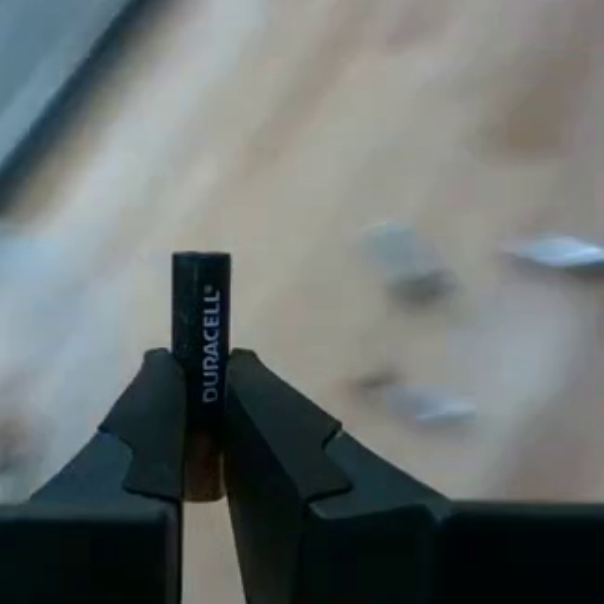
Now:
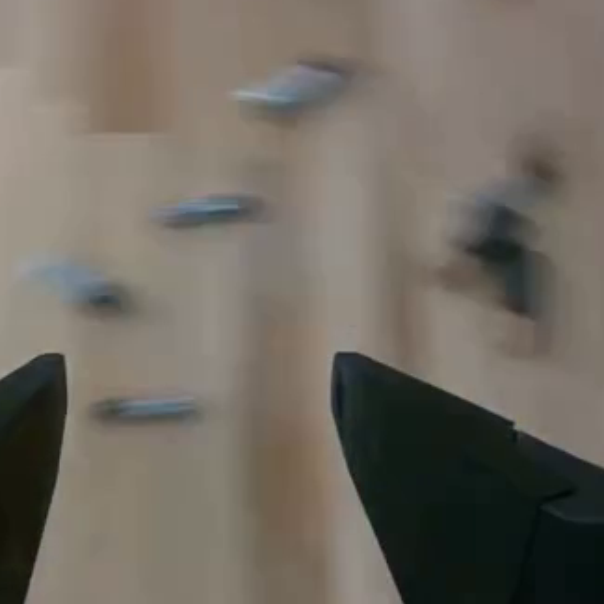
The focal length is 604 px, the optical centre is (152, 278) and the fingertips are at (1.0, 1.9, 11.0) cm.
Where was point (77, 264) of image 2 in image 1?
[413, 248]
